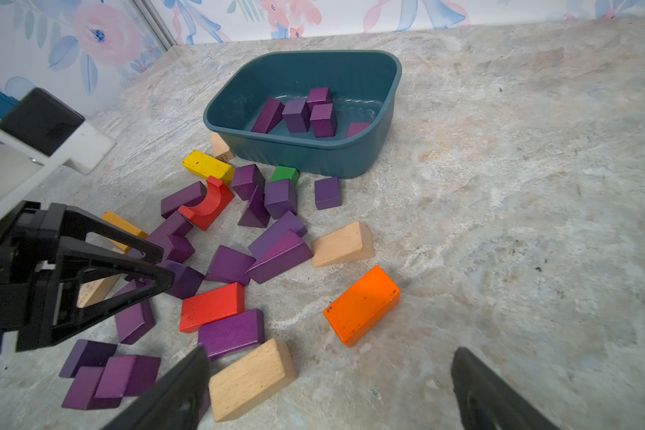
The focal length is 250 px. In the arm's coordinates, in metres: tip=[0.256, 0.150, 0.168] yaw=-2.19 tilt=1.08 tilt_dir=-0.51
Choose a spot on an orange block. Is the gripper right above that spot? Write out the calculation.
Orange block: at (355, 312)
Going straight down, the gripper lands at: (372, 385)
Gap right in the picture: about -0.009 m
Gap up in the picture: about 0.050 m
Picture right, in the arm's axes = (cos(yaw), sin(yaw)) = (cos(-2.19), sin(-2.19)) = (-0.580, -0.814)
Picture up, in the arm's axes = (-sin(yaw), cos(yaw)) = (0.814, -0.580)
Move = gap right * picture right + gap up * picture up = -0.009 * (-0.580, -0.814) + 0.050 * (0.814, -0.580) = (0.046, -0.022) m
Goal = tip + move = (0.256, 0.150) + (0.046, -0.022) = (0.302, 0.128) m
Distance to move = sqrt(0.046^2 + (-0.022)^2) = 0.051 m
Lined up (within 0.02 m)? 0.051 >= 0.02, so no
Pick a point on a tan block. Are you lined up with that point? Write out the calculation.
Tan block: at (262, 373)
Going straight down, the gripper lands at: (372, 385)
Gap right in the picture: about -0.091 m
Gap up in the picture: about 0.007 m
Picture right, in the arm's axes = (cos(yaw), sin(yaw)) = (cos(-2.19), sin(-2.19)) = (-0.580, -0.814)
Picture up, in the arm's axes = (-sin(yaw), cos(yaw)) = (0.814, -0.580)
Move = gap right * picture right + gap up * picture up = -0.091 * (-0.580, -0.814) + 0.007 * (0.814, -0.580) = (0.058, 0.070) m
Goal = tip + move = (0.256, 0.150) + (0.058, 0.070) = (0.314, 0.220) m
Distance to move = sqrt(0.058^2 + 0.070^2) = 0.091 m
Lined up (within 0.02 m)? 0.091 >= 0.02, so no
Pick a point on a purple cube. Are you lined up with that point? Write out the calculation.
Purple cube: at (323, 118)
Going straight down, the gripper lands at: (372, 385)
Gap right in the picture: about -0.041 m
Gap up in the picture: about 0.295 m
Picture right, in the arm's axes = (cos(yaw), sin(yaw)) = (cos(-2.19), sin(-2.19)) = (-0.580, -0.814)
Picture up, in the arm's axes = (-sin(yaw), cos(yaw)) = (0.814, -0.580)
Move = gap right * picture right + gap up * picture up = -0.041 * (-0.580, -0.814) + 0.295 * (0.814, -0.580) = (0.264, -0.138) m
Goal = tip + move = (0.256, 0.150) + (0.264, -0.138) = (0.520, 0.012) m
Distance to move = sqrt(0.264^2 + (-0.138)^2) = 0.298 m
Lined up (within 0.02 m)? 0.298 >= 0.02, so no
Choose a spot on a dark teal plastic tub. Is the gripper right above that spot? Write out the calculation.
Dark teal plastic tub: at (360, 75)
Going straight down, the gripper lands at: (372, 385)
Gap right in the picture: about 0.016 m, ignoring height (the point only appears left of the landing spot because of the viewpoint)
Gap up in the picture: about 0.343 m
Picture right, in the arm's axes = (cos(yaw), sin(yaw)) = (cos(-2.19), sin(-2.19)) = (-0.580, -0.814)
Picture up, in the arm's axes = (-sin(yaw), cos(yaw)) = (0.814, -0.580)
Move = gap right * picture right + gap up * picture up = 0.016 * (-0.580, -0.814) + 0.343 * (0.814, -0.580) = (0.270, -0.212) m
Goal = tip + move = (0.256, 0.150) + (0.270, -0.212) = (0.526, -0.062) m
Distance to move = sqrt(0.270^2 + (-0.212)^2) = 0.343 m
Lined up (within 0.02 m)? 0.343 >= 0.02, so no
